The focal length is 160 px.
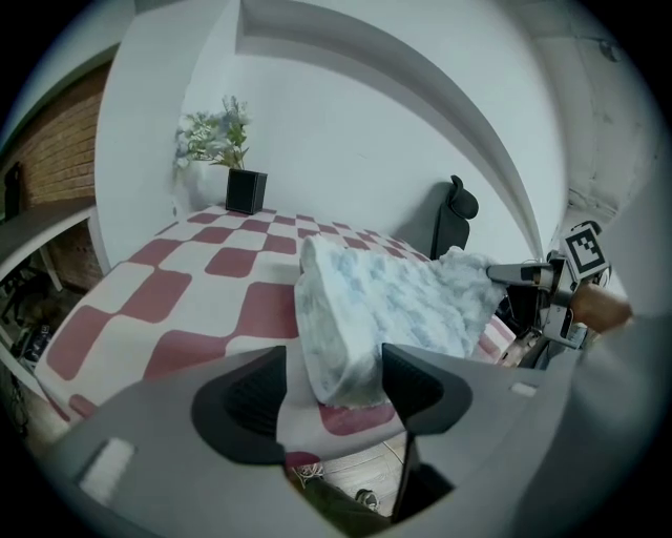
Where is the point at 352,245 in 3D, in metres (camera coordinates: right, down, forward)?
(0.047, -0.063, 0.433)

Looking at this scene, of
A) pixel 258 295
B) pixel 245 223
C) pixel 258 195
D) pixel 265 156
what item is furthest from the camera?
pixel 265 156

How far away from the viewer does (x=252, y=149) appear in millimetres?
445

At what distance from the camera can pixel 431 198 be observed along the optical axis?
718mm

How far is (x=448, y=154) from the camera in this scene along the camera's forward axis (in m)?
0.608

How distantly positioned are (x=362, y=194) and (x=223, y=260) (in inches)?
23.50

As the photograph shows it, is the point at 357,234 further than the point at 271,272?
Yes

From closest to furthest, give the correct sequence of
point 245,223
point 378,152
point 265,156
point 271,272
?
point 271,272 < point 245,223 < point 265,156 < point 378,152

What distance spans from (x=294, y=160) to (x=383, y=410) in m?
0.681

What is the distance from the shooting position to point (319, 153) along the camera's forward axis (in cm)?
51.2

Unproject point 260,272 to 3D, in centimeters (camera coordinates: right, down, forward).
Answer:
(-10.6, 0.7, 21.3)

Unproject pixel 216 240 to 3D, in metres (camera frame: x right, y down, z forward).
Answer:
(-0.218, -0.051, 0.250)

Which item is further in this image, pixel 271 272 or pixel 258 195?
pixel 258 195

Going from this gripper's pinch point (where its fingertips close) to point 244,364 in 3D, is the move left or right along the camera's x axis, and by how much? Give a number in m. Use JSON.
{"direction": "left", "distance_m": 0.048}

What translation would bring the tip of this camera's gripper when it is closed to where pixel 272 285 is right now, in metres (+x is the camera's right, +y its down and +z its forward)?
(-0.090, -0.031, 0.089)

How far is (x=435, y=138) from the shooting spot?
21.67 inches

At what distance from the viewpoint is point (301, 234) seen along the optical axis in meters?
0.389

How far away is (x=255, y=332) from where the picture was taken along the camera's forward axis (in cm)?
13.4

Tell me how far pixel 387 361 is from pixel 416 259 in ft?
1.686

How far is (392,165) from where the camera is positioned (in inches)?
23.35

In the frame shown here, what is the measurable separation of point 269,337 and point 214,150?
398 millimetres

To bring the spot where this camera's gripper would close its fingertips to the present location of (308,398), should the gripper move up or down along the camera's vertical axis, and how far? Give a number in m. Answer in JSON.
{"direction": "down", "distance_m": 0.046}

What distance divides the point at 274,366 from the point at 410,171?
83.1 centimetres

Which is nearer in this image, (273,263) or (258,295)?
(258,295)

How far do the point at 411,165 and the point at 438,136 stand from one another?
232 millimetres

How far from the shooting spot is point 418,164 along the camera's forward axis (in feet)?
2.004

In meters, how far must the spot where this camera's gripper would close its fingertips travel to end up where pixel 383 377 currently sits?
0.037
